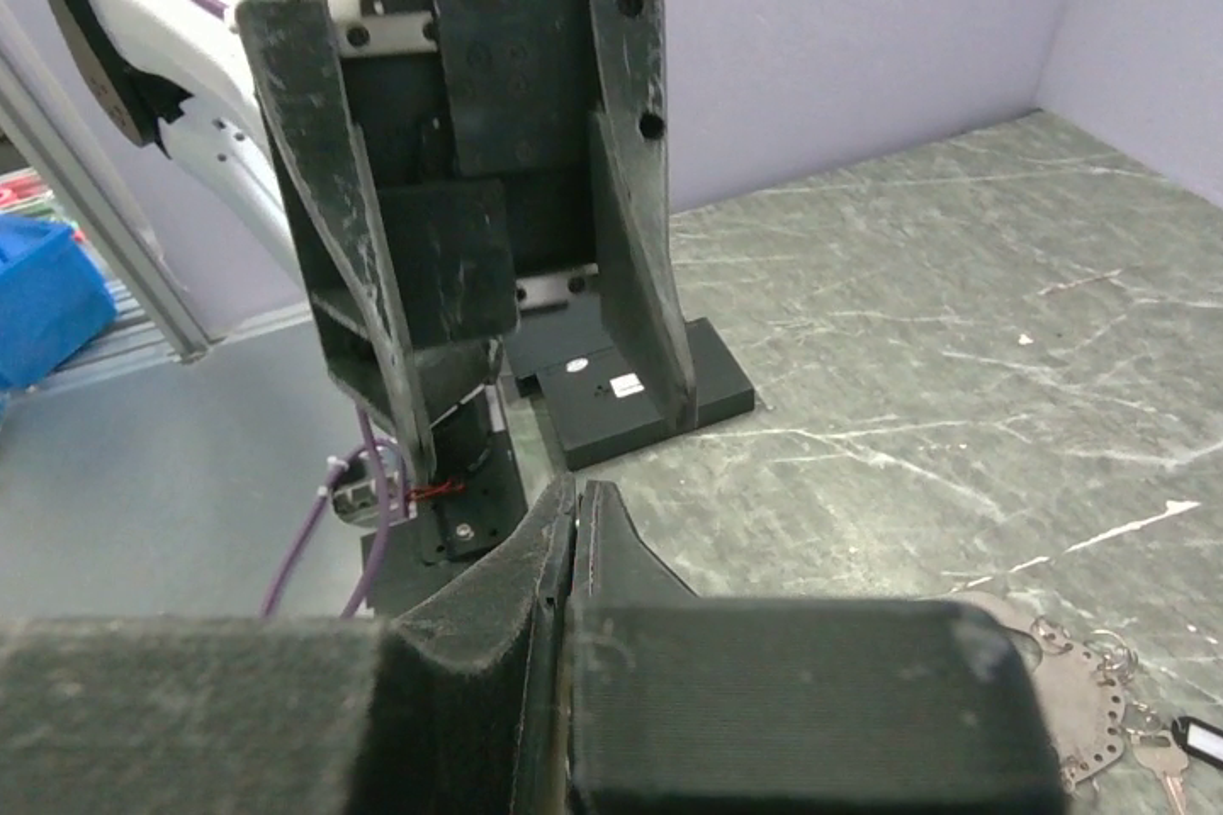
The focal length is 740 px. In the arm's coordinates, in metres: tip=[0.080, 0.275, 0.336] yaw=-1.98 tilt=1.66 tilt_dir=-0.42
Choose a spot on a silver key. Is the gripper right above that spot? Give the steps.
Silver key: pixel (1159, 754)
Going straight down, the gripper lands: below the image
Offset right in the image ≈ 0.248 m
Offset up in the image ≈ 0.053 m
Image right, in the arm's axes = (cos(yaw), sin(yaw)) = (cos(-1.98), sin(-1.98)) = (-0.398, -0.917)
Image up, in the arm's axes = (-sin(yaw), cos(yaw)) = (0.917, -0.398)
Move = offset right · image right + offset up · image up = 0.248 · (-0.398, -0.917) + 0.053 · (0.917, -0.398) = (-0.050, -0.249) m
New position = tip + move = (0.080, 0.275) + (-0.050, -0.249) = (0.030, 0.026) m
Length of the move = √((-0.050)² + (-0.249)²) = 0.254 m
Lined up (within 0.02 m)? 0.254 ≥ 0.02, so no
